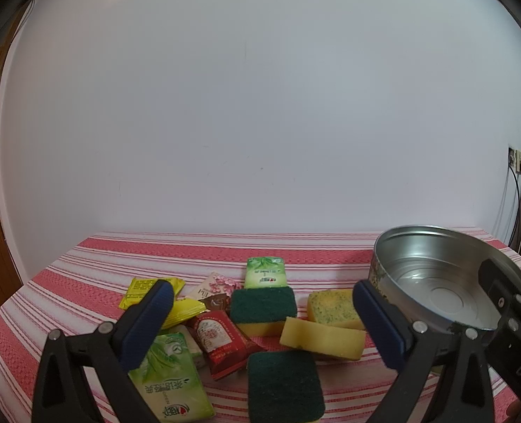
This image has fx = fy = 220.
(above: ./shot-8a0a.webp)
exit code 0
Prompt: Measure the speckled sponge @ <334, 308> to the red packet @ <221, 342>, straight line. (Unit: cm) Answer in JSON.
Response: {"estimate_cm": 12.0}

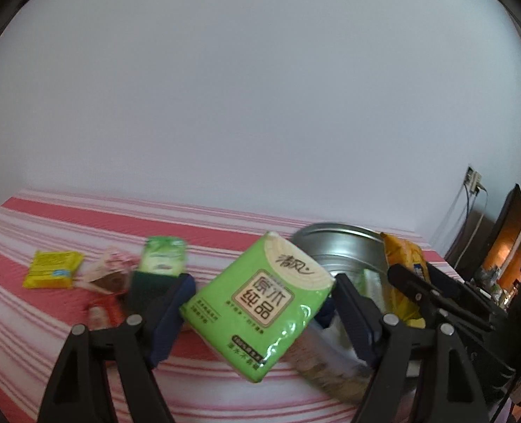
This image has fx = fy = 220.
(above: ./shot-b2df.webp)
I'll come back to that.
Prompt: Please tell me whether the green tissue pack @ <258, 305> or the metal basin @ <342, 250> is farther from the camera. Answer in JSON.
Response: {"estimate": "metal basin"}

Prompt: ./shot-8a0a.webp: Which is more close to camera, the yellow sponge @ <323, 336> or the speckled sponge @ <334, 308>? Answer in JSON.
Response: {"estimate": "yellow sponge"}

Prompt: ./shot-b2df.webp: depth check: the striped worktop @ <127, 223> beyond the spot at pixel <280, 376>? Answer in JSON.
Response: {"estimate": true}

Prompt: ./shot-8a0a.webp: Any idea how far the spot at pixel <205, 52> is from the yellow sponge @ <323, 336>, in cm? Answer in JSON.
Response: {"estimate_cm": 51.1}

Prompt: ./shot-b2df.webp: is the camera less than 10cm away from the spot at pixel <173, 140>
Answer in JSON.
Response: {"estimate": false}

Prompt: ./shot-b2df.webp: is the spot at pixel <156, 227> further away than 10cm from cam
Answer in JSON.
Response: {"estimate": true}

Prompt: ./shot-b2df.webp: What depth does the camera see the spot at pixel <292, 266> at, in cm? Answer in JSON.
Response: {"estimate_cm": 10.3}

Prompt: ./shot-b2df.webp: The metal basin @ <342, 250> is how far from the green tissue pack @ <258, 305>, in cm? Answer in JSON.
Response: {"estimate_cm": 28.7}

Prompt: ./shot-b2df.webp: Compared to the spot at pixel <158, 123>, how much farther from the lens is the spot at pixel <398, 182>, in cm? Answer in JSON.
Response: {"estimate_cm": 13.2}

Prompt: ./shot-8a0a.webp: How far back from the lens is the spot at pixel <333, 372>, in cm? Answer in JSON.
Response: {"estimate_cm": 14.8}

